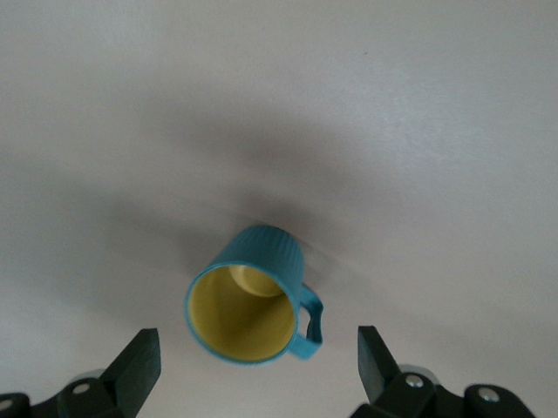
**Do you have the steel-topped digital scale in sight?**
No.

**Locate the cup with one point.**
(248, 305)

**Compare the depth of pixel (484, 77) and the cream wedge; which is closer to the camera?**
Not in frame.

